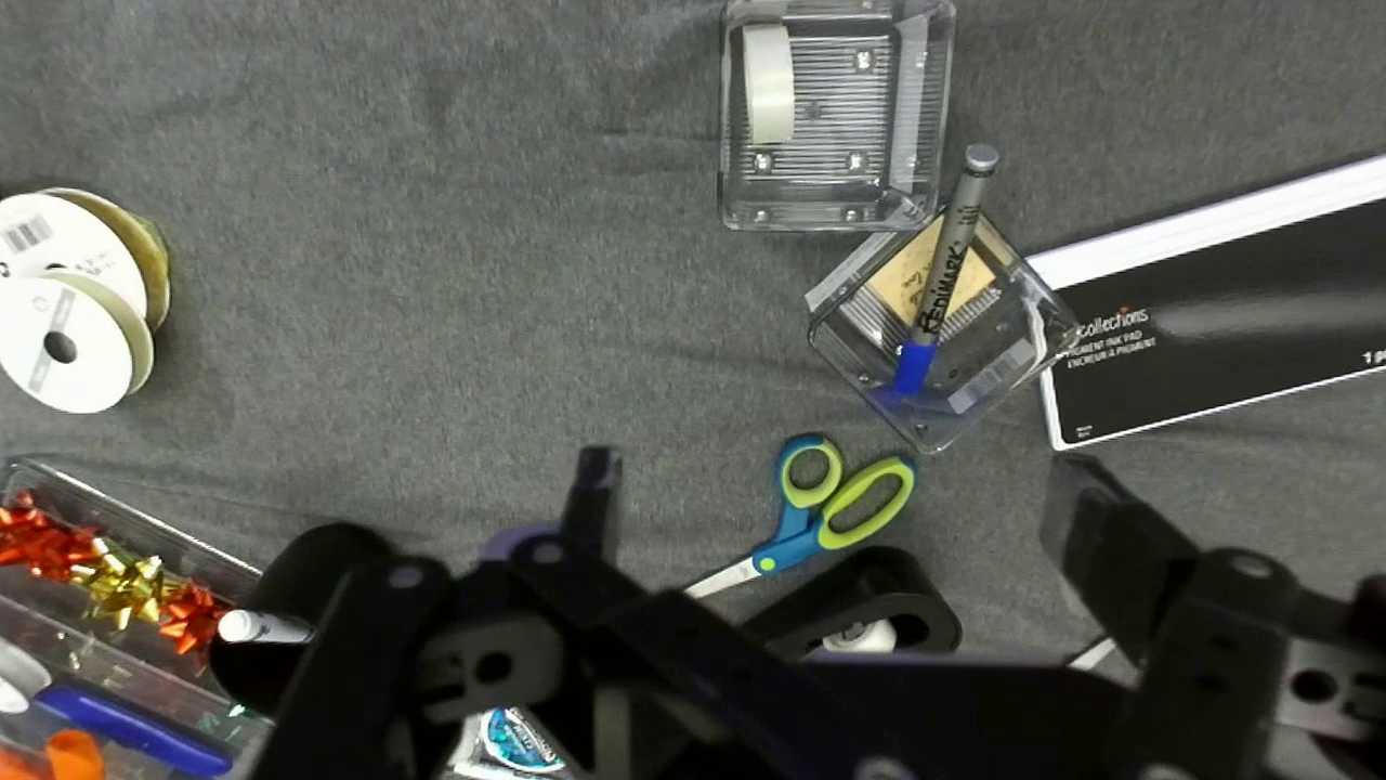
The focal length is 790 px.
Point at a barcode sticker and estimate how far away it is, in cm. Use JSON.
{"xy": [1012, 361], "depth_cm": 47.6}
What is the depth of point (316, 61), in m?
0.43
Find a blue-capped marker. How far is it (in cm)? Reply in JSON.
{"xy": [979, 158], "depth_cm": 34.2}
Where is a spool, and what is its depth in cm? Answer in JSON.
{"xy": [55, 236], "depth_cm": 45.5}
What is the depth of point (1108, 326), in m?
0.47
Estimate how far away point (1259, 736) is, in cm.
7.6
